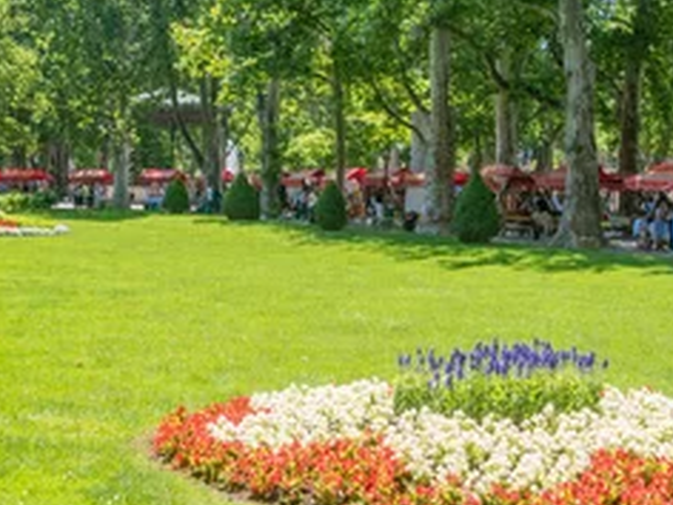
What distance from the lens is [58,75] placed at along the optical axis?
53.0 metres

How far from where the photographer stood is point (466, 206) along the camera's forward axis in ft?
96.7

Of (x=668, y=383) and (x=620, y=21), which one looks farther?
(x=620, y=21)

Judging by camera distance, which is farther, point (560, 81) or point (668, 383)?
point (560, 81)

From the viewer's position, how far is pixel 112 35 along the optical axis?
48329 millimetres

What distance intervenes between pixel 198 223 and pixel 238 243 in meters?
9.66

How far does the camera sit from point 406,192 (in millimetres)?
43608

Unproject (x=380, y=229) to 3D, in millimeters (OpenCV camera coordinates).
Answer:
(1376, -769, 37145)

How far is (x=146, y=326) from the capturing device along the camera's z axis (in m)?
13.7

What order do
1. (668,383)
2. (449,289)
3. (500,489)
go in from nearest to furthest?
(500,489) → (668,383) → (449,289)

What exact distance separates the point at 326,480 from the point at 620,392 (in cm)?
330

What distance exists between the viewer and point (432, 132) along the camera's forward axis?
35209mm

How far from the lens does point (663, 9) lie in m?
34.7

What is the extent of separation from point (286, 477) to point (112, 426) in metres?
2.07

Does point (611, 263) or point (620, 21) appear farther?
point (620, 21)

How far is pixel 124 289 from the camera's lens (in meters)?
17.9

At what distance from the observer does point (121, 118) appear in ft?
162

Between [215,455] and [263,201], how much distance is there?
36.9 meters

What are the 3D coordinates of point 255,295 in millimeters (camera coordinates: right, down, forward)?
(-1254, 639, 17588)

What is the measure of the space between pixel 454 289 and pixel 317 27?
61.7ft

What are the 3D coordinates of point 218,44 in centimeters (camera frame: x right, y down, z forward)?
(-397, -699, 3782)

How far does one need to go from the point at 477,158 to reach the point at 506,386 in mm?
46648

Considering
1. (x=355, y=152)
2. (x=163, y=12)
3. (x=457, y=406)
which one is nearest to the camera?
(x=457, y=406)
